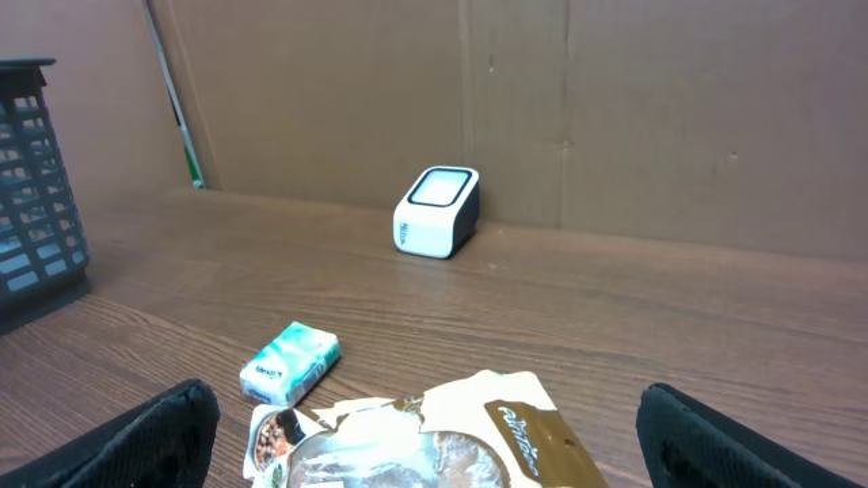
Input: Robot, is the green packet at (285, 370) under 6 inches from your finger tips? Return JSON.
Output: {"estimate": false}
